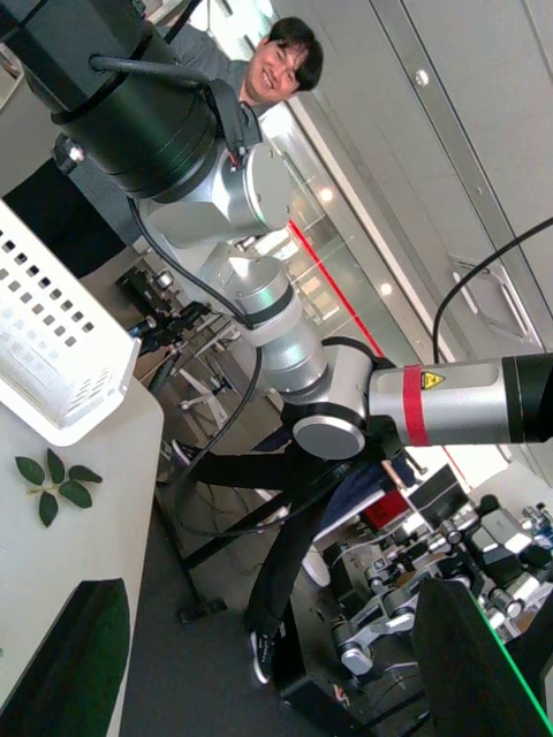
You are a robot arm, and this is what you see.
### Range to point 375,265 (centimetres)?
The camera is 527.1 cm from point 375,265.

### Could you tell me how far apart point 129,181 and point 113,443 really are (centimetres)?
roughly 54.8 cm

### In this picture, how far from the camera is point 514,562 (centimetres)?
Estimated at 215.2 cm.

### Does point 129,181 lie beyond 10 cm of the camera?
Yes

